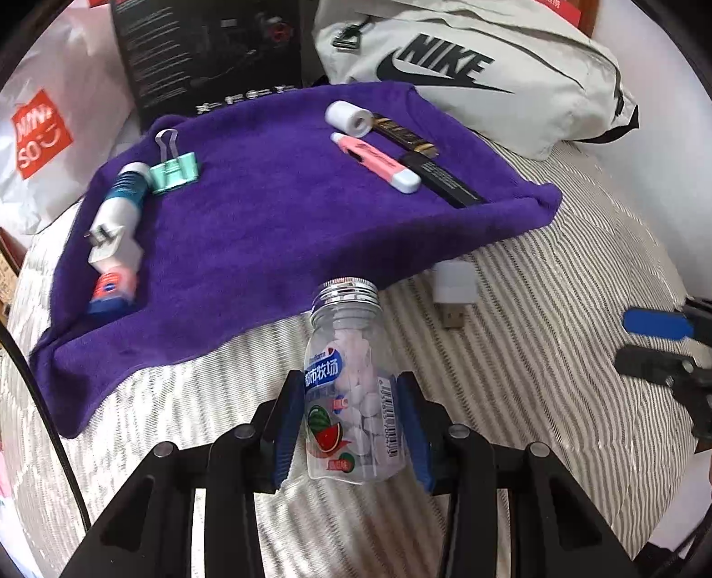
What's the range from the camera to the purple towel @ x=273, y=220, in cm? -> 17.1 centimeters
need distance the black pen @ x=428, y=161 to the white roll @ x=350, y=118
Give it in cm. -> 7.6 centimeters
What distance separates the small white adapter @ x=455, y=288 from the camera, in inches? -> 5.4 inches
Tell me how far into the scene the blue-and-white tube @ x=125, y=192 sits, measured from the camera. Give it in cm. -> 14.7 centimeters
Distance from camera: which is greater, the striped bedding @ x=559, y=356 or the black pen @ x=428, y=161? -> the black pen
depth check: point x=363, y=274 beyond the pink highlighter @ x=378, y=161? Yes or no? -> no
